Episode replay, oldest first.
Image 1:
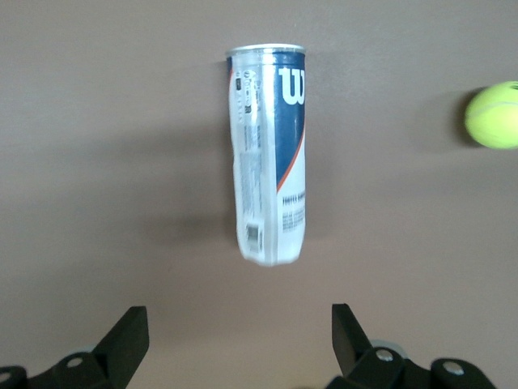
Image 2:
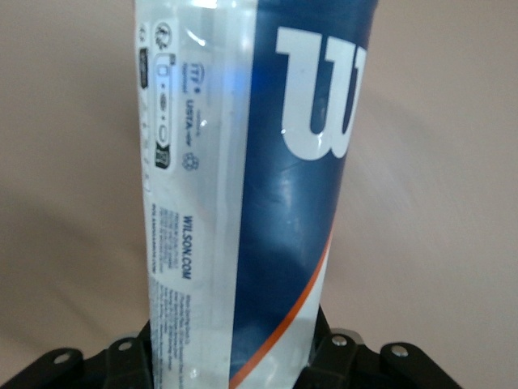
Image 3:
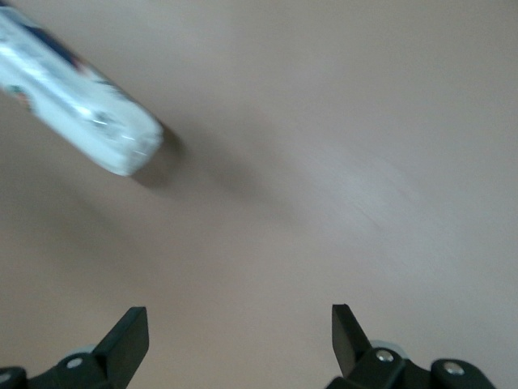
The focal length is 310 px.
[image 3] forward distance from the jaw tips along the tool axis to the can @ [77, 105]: 16.2 centimeters
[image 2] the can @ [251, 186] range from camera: 8.2 centimeters
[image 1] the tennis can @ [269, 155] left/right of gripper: right
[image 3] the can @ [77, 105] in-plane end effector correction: left: 17.0 centimeters and up: 13.1 centimeters
